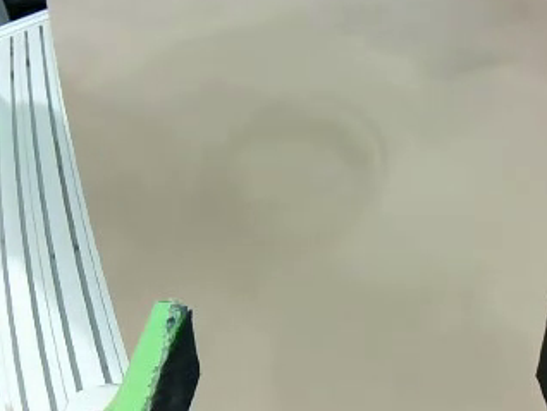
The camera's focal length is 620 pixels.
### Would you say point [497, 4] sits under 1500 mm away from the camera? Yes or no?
yes

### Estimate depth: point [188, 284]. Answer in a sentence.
It's 450 mm away.

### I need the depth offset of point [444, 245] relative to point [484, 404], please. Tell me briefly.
91 mm behind.

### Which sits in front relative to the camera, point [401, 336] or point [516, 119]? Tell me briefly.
Point [401, 336], by the look of it.

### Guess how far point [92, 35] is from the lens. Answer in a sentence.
I'd estimate 731 mm.

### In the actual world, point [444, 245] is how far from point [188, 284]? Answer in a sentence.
My estimate is 191 mm.

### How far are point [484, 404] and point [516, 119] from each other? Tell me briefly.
Looks like 287 mm.

